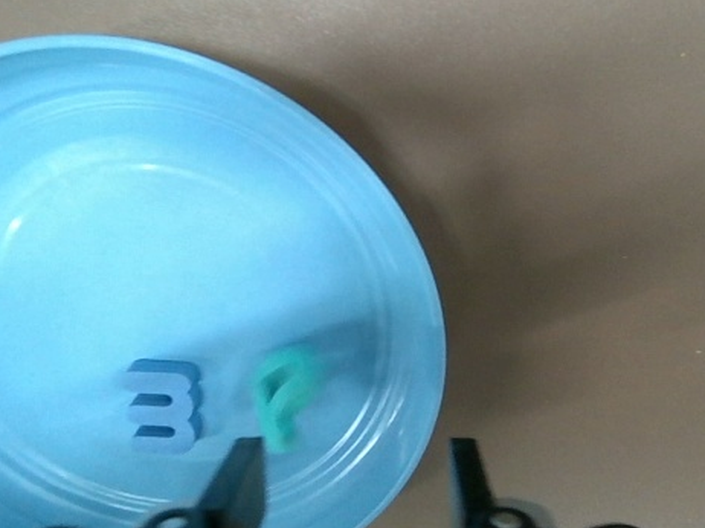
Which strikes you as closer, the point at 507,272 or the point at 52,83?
the point at 52,83

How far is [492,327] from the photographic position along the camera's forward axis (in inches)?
8.28

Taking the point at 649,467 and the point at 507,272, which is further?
the point at 649,467

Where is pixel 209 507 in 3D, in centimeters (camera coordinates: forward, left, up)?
(12.7, 3.0, -5.1)

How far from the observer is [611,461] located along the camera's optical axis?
0.749 ft

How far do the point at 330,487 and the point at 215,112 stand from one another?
138 mm

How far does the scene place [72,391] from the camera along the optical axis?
0.217 m

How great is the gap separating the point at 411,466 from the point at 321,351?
0.161 feet

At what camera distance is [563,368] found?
0.215 metres

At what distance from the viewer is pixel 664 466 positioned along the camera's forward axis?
22.8 centimetres

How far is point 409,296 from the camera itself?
0.185 metres

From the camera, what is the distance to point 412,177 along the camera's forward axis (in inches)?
7.57

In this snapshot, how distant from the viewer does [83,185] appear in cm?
18.9

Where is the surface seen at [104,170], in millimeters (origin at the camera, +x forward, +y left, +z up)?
(187, 76, 29)

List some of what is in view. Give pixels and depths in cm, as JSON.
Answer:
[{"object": "blue plate", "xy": [38, 164], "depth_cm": 18.8}]

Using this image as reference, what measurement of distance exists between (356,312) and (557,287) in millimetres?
71

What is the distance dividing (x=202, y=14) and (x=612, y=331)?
0.571ft

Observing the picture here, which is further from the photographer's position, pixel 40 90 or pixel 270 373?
pixel 270 373
